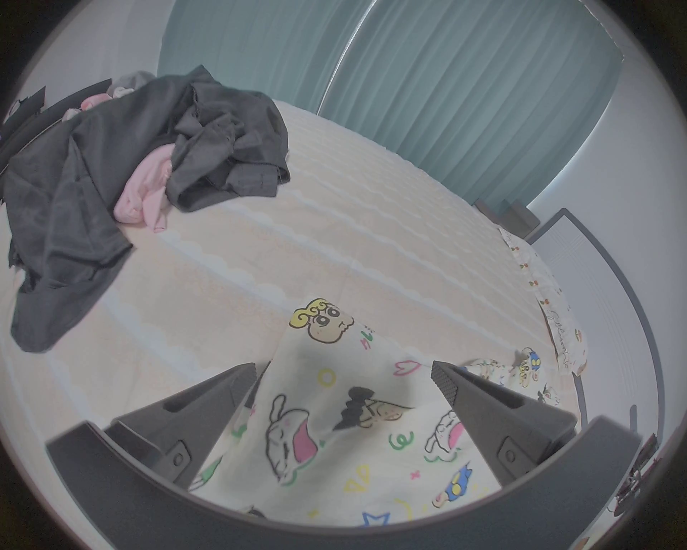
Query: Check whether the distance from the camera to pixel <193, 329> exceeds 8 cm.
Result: yes
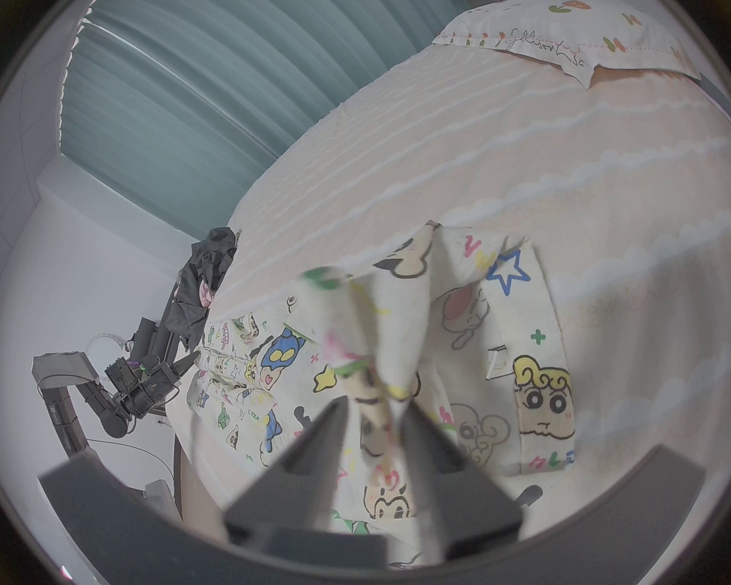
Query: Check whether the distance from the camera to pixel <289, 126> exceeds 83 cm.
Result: yes
